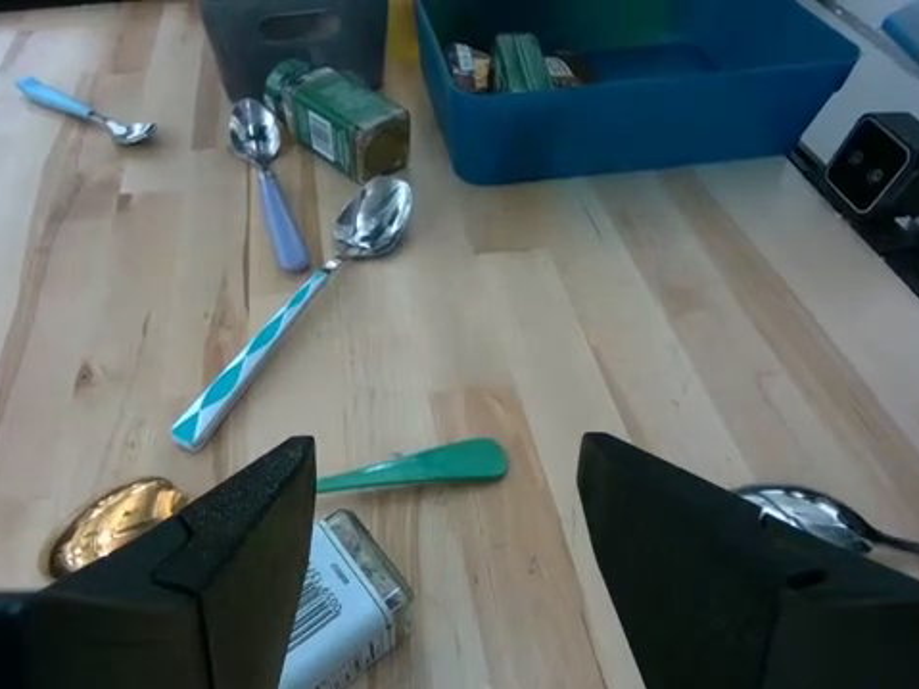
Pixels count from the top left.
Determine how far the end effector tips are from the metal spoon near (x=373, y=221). 27 cm.
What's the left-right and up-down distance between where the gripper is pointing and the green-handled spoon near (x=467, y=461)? Right 2 cm, down 8 cm.
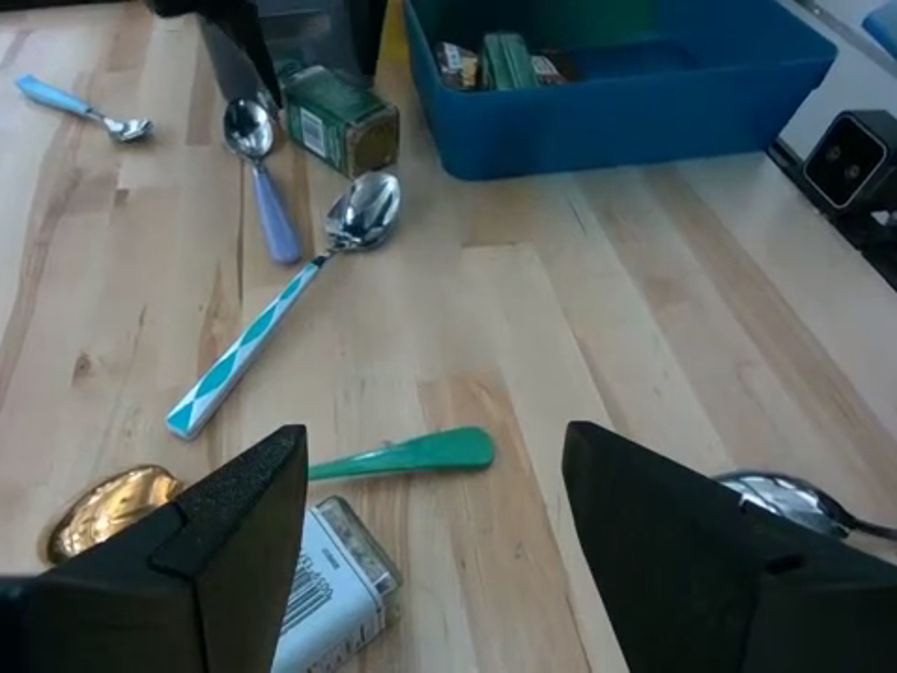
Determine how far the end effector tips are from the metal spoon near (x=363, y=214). 27 cm.
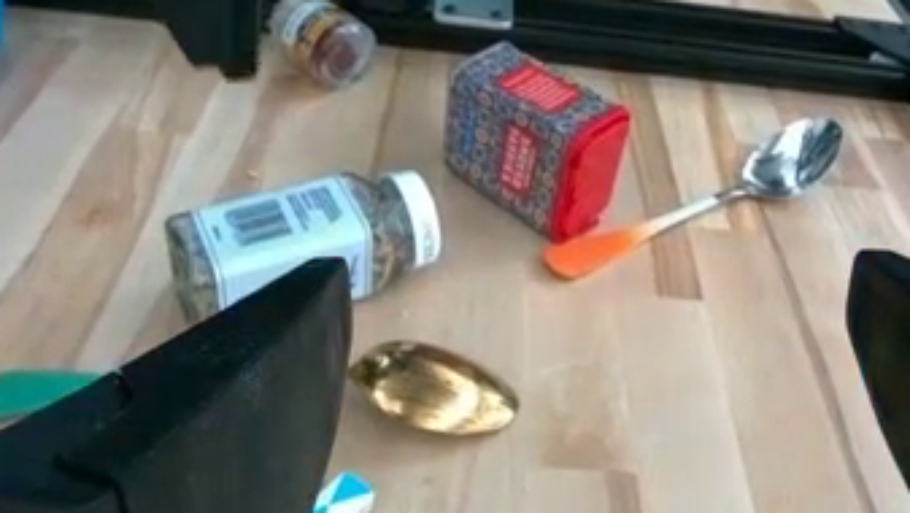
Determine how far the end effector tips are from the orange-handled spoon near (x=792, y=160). 40 cm.
